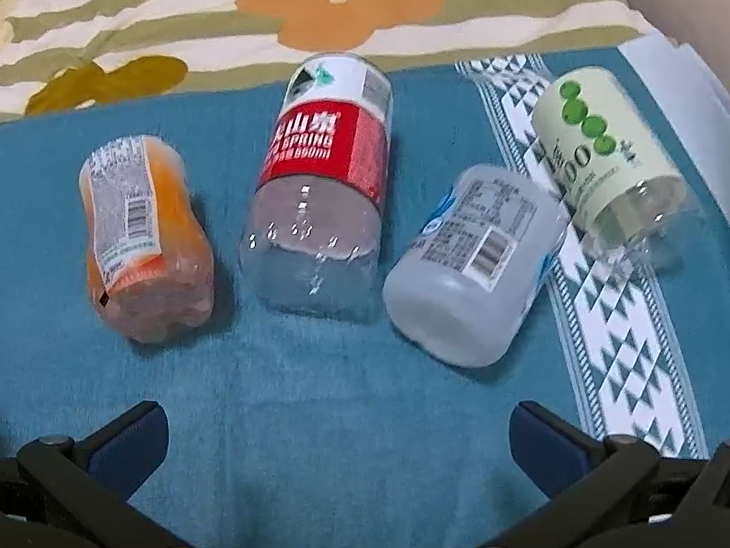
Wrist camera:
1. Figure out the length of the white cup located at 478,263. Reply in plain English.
The overall length of the white cup located at 478,263 works out to 8.8 cm.
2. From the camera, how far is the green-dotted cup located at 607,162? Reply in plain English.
From the viewpoint of this photo, the green-dotted cup located at 607,162 is 23.3 cm away.
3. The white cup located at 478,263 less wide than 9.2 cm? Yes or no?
yes
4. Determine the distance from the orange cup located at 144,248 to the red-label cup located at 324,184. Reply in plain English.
The distance of the orange cup located at 144,248 from the red-label cup located at 324,184 is about 7.8 cm.
